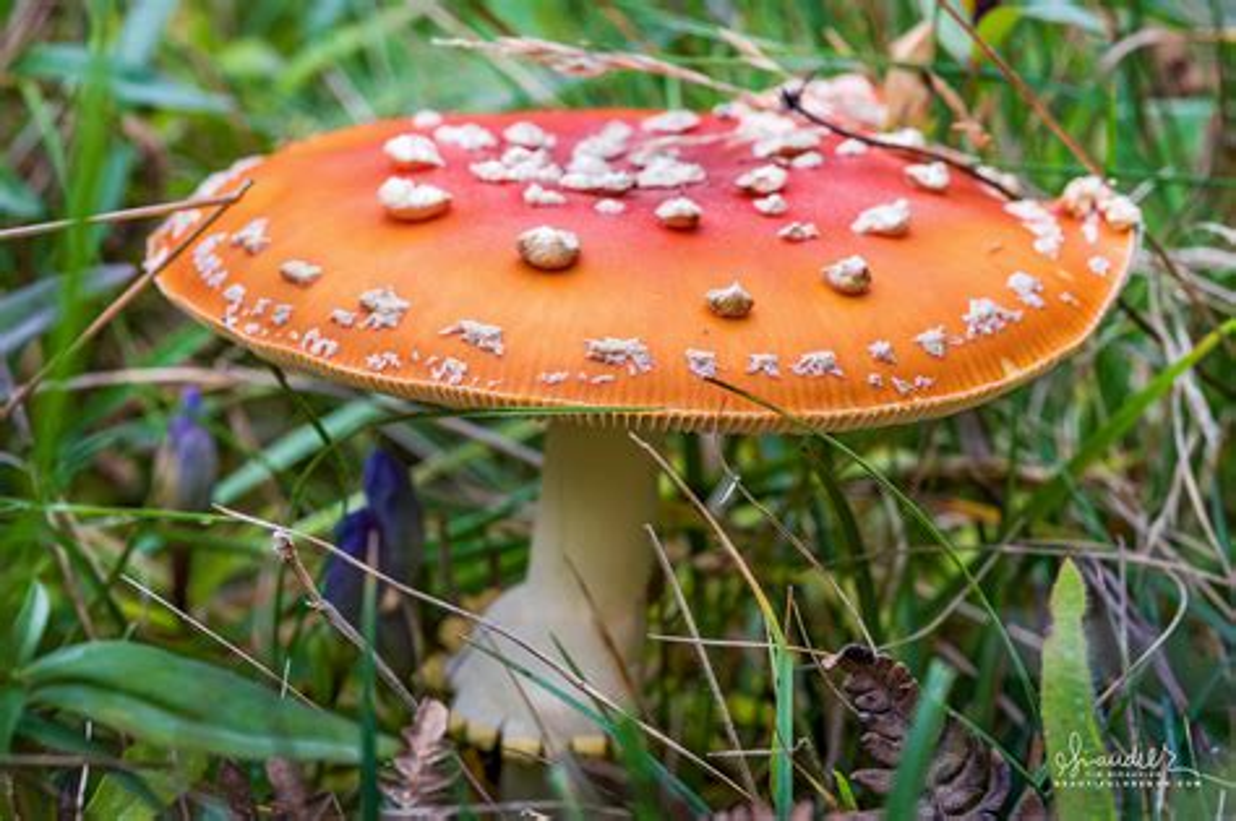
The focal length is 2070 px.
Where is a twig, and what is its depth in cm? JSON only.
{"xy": [501, 632], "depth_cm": 29.9}
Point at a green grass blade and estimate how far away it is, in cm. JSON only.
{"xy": [186, 705], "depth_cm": 26.8}
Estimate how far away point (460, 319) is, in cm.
30.7
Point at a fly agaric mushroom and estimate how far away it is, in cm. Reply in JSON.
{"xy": [634, 314], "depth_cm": 30.7}
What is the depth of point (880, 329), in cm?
31.1
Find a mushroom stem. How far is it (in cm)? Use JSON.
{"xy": [569, 595], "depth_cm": 38.1}
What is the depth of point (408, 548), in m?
0.39
